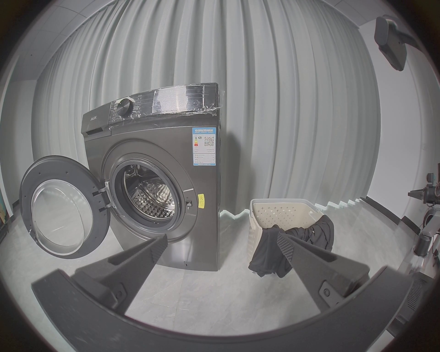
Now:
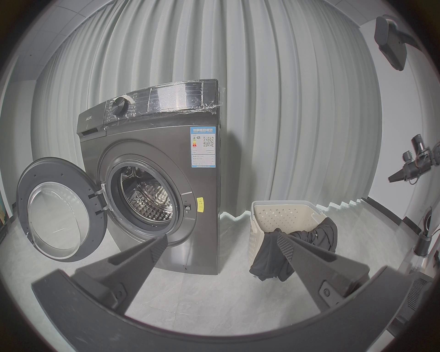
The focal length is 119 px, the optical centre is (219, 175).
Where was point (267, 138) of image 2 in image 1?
[266, 138]
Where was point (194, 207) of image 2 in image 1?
[195, 204]
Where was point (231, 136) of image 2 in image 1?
[230, 136]
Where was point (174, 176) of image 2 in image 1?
[177, 174]
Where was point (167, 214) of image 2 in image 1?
[168, 212]
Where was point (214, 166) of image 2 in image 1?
[214, 164]
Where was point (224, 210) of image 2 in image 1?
[223, 208]
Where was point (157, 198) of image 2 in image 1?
[159, 196]
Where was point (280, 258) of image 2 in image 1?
[278, 254]
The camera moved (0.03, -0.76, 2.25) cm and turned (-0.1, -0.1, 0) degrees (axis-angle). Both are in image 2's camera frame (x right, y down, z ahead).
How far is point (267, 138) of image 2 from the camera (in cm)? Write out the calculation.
Same point in image 1: (266, 138)
Lens distortion: small
With the camera's turn undone = (266, 138) rotated by (0.1, 0.1, 0) degrees = (266, 138)
Parallax in x = 266 − 267 = -1 px, too small to triangulate
Depth by eye ≈ 82.6 cm
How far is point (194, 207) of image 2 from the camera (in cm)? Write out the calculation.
Same point in image 1: (195, 204)
Lens distortion: small
With the camera's turn undone = (195, 204) rotated by (0.1, 0.1, 0) degrees = (195, 204)
Parallax in y = 204 − 207 = -3 px, too small to triangulate
Depth by eye ≈ 37.9 cm
